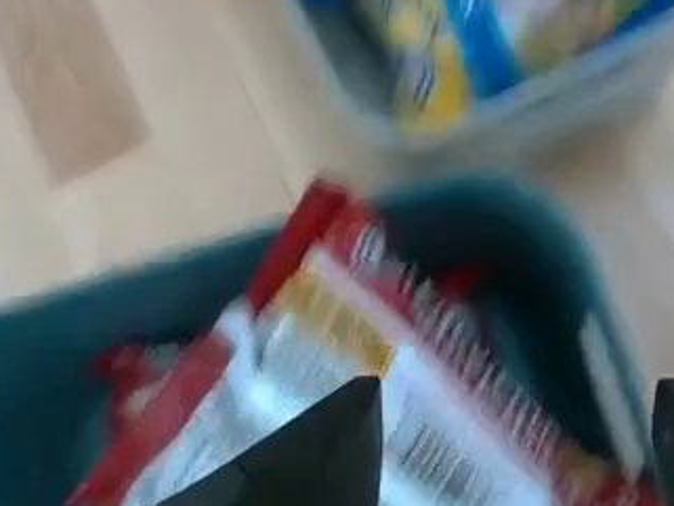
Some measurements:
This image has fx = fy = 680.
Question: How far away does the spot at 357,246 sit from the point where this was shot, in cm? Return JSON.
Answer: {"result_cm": 18.4}

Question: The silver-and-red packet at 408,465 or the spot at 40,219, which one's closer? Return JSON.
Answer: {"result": "silver-and-red packet at 408,465"}

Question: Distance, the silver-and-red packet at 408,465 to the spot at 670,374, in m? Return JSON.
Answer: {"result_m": 0.126}

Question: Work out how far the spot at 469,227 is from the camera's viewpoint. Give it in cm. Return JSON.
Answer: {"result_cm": 21.5}

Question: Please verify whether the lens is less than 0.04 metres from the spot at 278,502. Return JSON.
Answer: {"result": false}

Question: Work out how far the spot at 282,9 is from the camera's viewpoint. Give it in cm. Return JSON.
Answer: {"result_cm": 31.3}

